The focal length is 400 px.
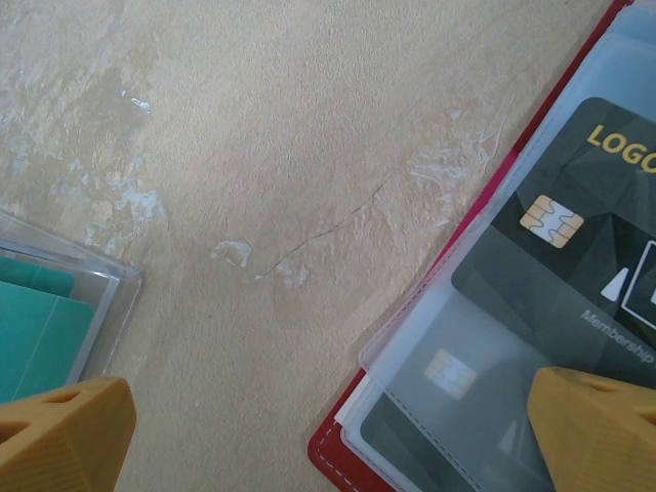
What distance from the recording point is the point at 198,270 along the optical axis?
13.6cm

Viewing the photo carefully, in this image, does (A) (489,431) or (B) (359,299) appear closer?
(A) (489,431)

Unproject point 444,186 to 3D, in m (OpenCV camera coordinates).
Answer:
(0.036, -0.017, 0.118)

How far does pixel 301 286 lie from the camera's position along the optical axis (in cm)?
12.4

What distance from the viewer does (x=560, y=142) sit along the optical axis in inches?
3.93

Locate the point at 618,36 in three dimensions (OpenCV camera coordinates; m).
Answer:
(0.079, -0.056, 0.106)

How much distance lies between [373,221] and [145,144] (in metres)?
0.097

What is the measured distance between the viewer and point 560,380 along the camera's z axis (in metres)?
0.083

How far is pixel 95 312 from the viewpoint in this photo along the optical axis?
0.134m

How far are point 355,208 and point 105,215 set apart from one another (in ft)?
0.323

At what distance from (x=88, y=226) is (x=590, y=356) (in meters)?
0.168

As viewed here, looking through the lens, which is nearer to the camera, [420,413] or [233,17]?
[420,413]

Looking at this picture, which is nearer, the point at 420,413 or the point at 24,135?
the point at 420,413

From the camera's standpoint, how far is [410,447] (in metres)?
0.099

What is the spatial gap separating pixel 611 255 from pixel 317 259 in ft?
0.250

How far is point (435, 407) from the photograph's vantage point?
10.0 cm

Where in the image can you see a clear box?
(60, 308)

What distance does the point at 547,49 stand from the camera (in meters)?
0.118
